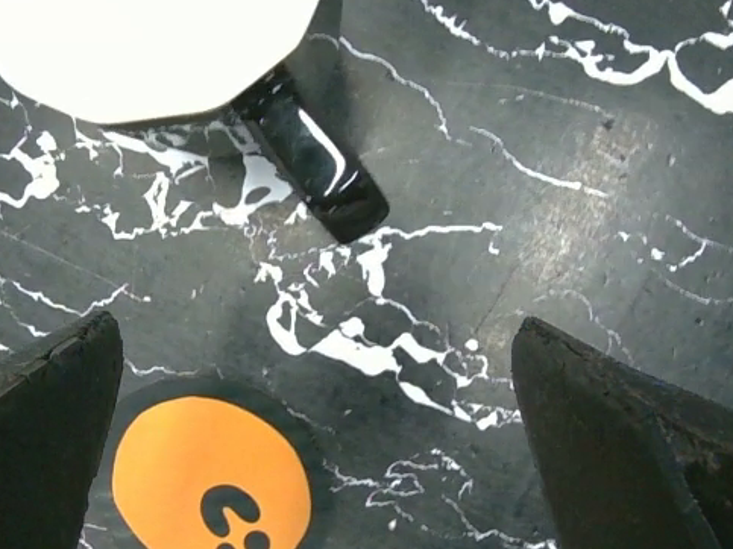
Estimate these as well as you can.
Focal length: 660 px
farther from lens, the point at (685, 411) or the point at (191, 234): the point at (191, 234)
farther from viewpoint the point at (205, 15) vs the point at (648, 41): the point at (648, 41)
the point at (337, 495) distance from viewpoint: 0.243 m
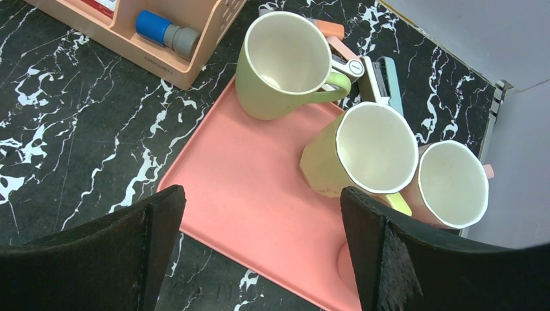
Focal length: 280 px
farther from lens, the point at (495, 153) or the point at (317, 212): the point at (495, 153)
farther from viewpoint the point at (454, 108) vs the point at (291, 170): the point at (454, 108)
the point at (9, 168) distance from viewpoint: 0.257 m
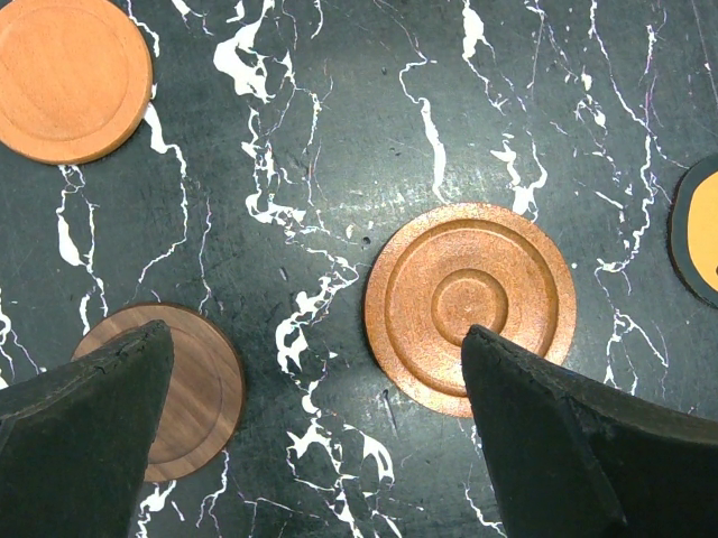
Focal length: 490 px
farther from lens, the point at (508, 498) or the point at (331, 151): the point at (331, 151)
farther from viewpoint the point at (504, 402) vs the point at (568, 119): the point at (568, 119)
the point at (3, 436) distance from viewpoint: 0.067 m
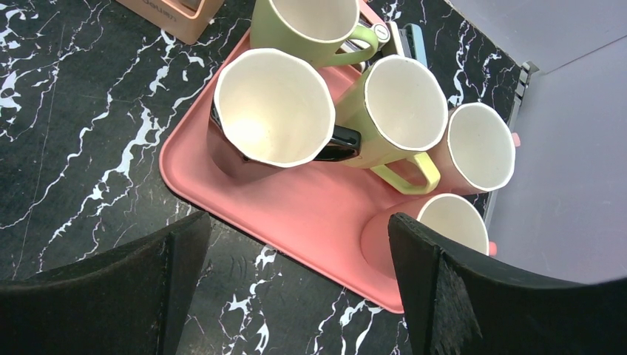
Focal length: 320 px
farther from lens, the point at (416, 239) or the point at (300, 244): the point at (300, 244)
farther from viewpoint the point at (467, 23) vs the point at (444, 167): the point at (467, 23)
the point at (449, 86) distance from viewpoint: 0.445 m
